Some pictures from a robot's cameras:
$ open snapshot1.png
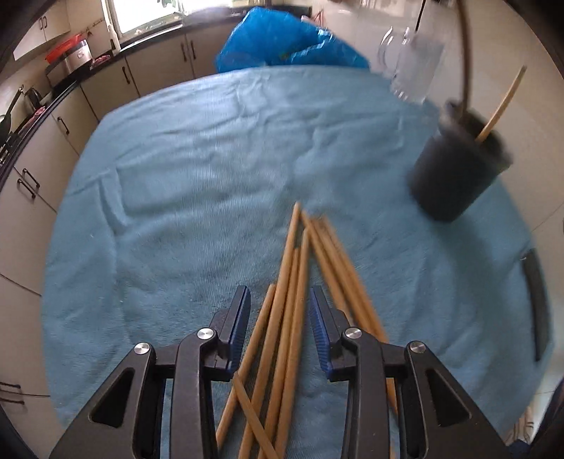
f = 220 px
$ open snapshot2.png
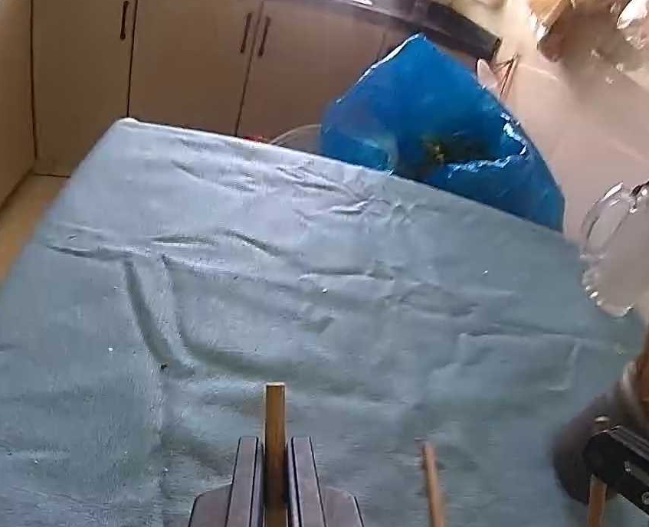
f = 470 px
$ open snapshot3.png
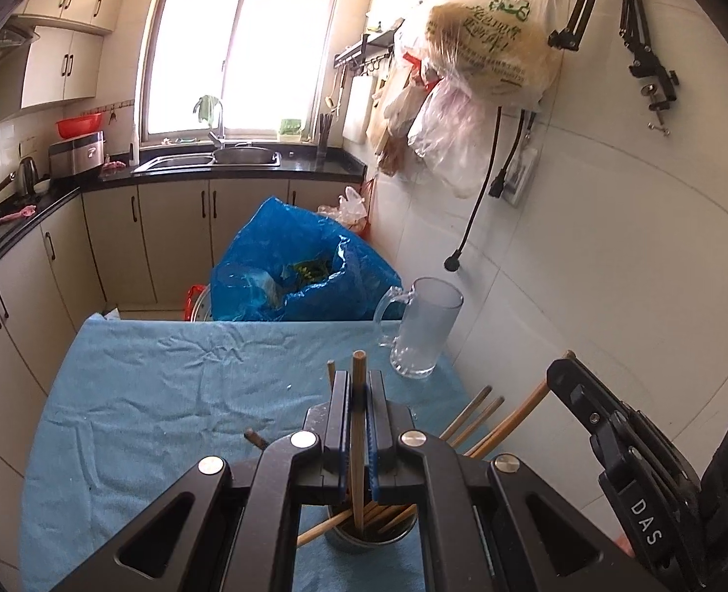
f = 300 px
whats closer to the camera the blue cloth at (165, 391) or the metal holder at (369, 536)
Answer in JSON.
{"value": "metal holder"}
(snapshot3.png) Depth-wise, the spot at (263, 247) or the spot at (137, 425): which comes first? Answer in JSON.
{"value": "spot at (137, 425)"}
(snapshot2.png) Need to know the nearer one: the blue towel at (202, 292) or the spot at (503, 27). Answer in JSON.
{"value": "blue towel at (202, 292)"}
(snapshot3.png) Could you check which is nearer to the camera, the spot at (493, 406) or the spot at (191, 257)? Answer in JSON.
{"value": "spot at (493, 406)"}
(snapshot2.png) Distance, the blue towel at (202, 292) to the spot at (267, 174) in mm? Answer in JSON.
{"value_mm": 190}
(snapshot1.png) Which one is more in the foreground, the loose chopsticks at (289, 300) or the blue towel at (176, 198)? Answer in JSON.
{"value": "loose chopsticks"}
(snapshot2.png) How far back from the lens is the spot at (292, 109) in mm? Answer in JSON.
{"value_mm": 1438}
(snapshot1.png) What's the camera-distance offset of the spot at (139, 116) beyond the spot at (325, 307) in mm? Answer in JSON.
{"value_mm": 168}
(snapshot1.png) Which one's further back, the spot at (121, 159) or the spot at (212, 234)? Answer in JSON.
{"value": "spot at (121, 159)"}
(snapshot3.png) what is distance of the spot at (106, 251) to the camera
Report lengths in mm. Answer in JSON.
{"value_mm": 1118}
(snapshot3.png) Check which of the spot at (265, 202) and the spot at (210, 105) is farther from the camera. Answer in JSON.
{"value": "spot at (210, 105)"}
